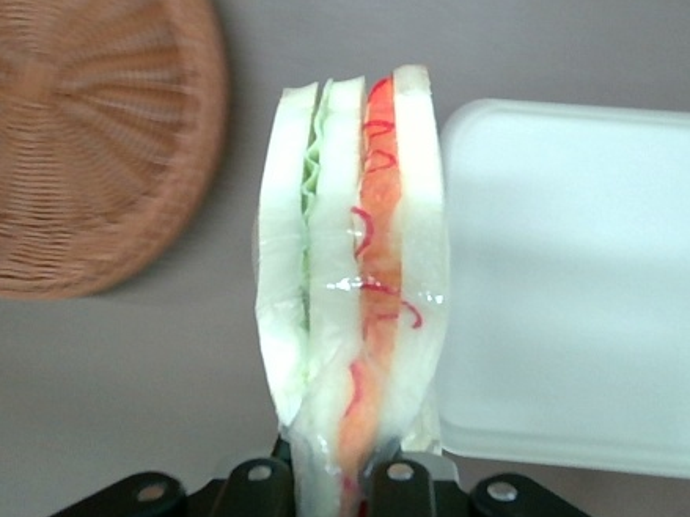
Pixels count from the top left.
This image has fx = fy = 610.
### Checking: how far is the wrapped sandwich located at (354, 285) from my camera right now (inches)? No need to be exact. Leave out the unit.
6

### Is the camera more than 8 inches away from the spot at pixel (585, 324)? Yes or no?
Yes

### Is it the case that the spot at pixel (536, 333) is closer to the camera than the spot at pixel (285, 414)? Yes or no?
No

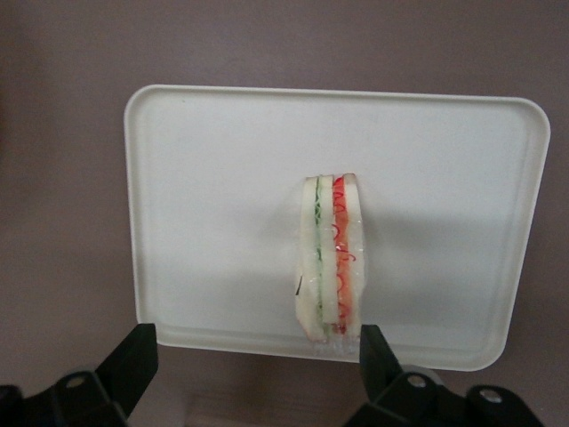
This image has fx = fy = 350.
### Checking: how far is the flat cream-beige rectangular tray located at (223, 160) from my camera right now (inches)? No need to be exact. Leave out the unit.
13

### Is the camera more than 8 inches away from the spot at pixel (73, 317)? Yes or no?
Yes

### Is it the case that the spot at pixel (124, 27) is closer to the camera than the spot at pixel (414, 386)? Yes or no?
No

